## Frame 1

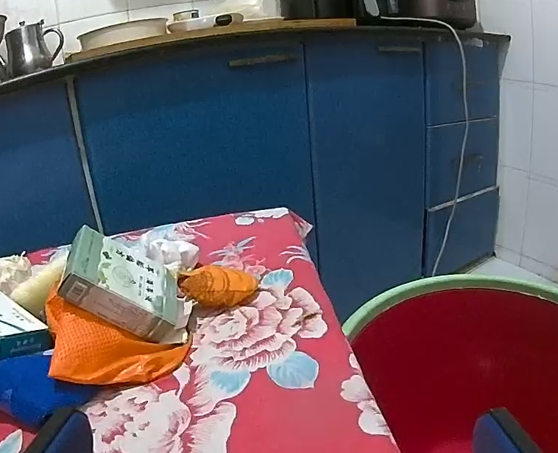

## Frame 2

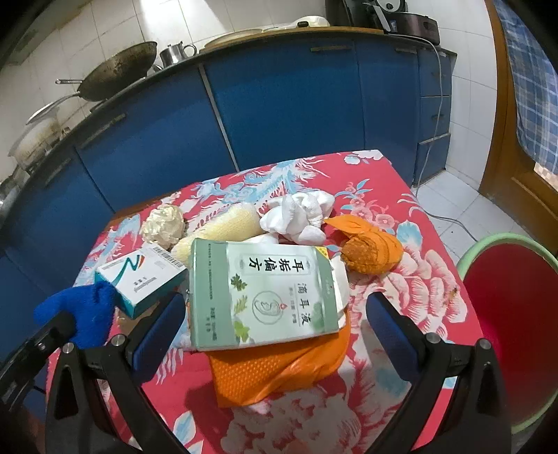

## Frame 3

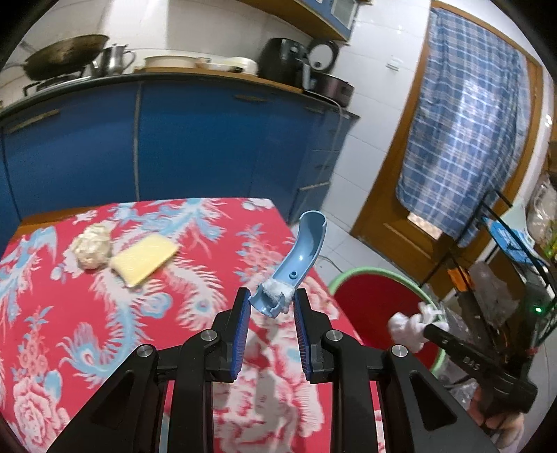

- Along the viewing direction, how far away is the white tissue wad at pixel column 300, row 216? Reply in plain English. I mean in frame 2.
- 0.184 m or so.
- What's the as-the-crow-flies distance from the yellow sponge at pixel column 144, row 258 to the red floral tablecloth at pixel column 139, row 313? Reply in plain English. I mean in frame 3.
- Roughly 0.071 m in a straight line.
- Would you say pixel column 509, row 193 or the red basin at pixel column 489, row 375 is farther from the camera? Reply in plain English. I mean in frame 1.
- That's pixel column 509, row 193.
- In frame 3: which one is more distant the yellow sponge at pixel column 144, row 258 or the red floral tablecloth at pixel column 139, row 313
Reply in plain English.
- Probably the yellow sponge.
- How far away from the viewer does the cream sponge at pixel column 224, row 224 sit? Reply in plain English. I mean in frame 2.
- 0.180 m or so.
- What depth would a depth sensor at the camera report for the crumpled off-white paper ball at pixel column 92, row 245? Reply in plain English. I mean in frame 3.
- Roughly 0.191 m.
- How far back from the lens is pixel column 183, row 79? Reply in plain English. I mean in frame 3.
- Looks like 0.407 m.
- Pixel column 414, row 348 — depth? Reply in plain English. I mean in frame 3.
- It's roughly 0.202 m from the lens.
